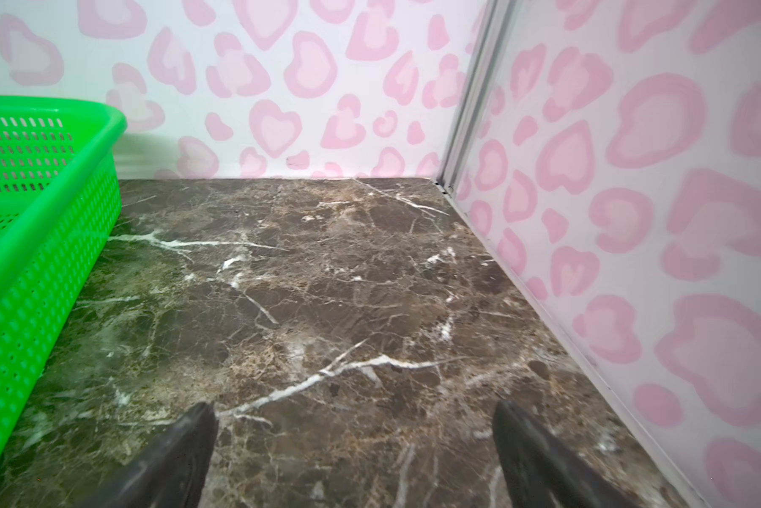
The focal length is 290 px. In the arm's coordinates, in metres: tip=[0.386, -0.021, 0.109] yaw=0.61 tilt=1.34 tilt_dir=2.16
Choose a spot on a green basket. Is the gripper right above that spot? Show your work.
Green basket: pixel (35, 202)
Spot straight below the gripper: (335, 499)
Gap right in the image ≈ -0.187 m
Gap up in the image ≈ 0.109 m
Image right, in the arm's axes = (cos(yaw), sin(yaw)) = (cos(0.61), sin(0.61)) = (0.820, 0.573)
Image up, in the arm's axes = (-sin(yaw), cos(yaw)) = (-0.573, 0.820)
Move = gap right × image right + gap up × image up = -0.187 × (0.820, 0.573) + 0.109 × (-0.573, 0.820) = (-0.216, -0.018) m
Goal = tip + move = (0.386, -0.021) + (-0.216, -0.018) = (0.170, -0.039) m
Length of the move = √((-0.216)² + (-0.018)²) = 0.217 m
Lined up (within 0.02 m)? 0.217 ≥ 0.02, so no
